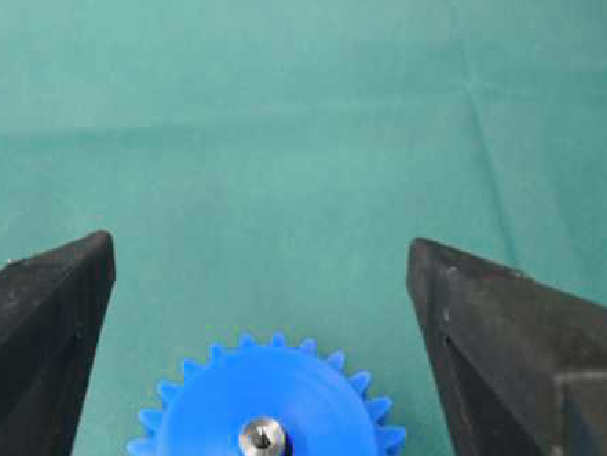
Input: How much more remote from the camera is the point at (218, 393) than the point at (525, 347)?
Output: approx. 14.4 cm
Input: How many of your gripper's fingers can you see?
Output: I can see two of my fingers.
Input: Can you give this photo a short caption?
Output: Blue gear on green cloth
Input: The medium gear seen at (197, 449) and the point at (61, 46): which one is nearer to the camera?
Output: the medium gear seen at (197, 449)
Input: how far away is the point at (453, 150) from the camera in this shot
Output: approx. 33.7 cm
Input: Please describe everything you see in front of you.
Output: A bright blue toothed gear with a shiny metal piece at its center sits at the bottom of my view, partly cut off by the edge. My dark gripper fingers reach in from the left and right. Behind them is a creased green cloth surface with nothing else on it.
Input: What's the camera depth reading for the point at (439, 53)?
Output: approx. 36.0 cm
